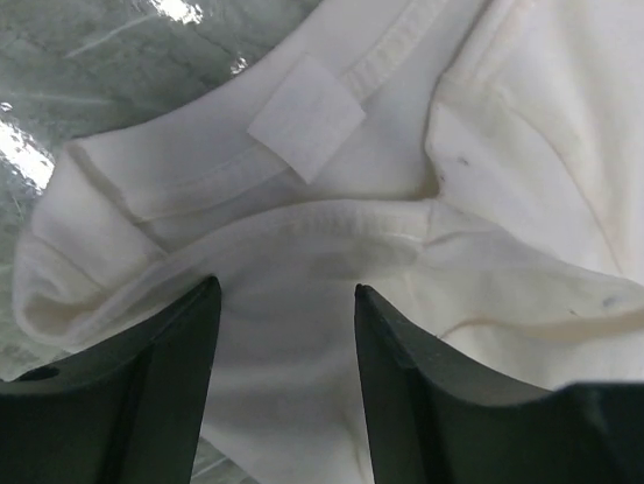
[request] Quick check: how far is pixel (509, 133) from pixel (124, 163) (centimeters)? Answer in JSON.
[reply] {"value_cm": 12.6}
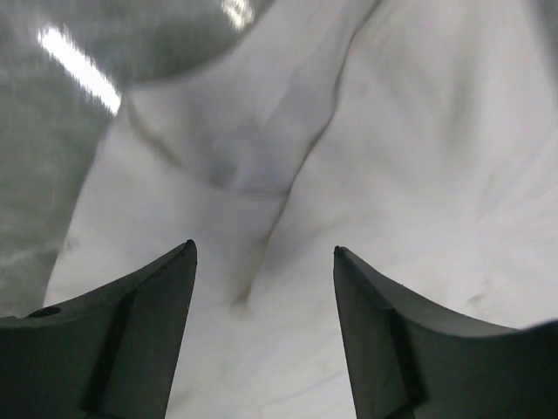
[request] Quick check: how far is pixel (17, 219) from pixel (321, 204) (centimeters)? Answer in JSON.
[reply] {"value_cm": 17.5}
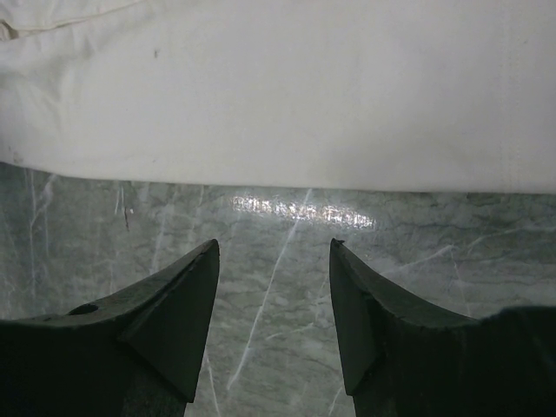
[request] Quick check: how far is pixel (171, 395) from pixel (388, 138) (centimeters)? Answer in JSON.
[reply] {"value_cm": 14.8}
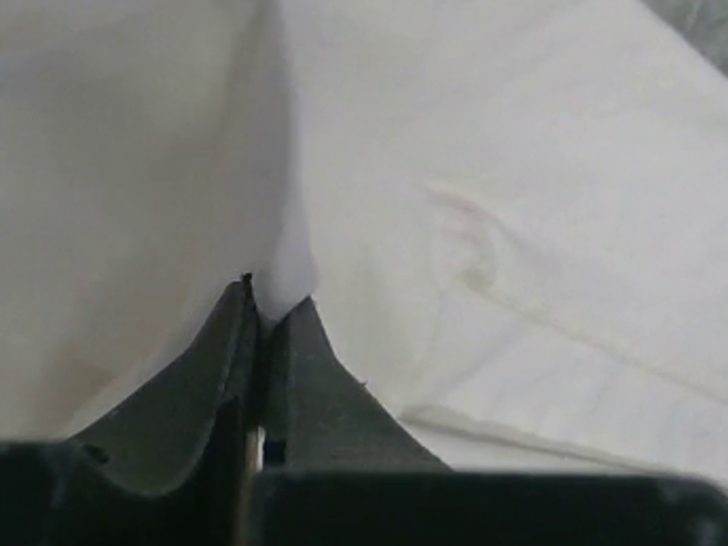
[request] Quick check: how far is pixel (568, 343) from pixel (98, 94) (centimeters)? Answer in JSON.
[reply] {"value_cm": 21.8}
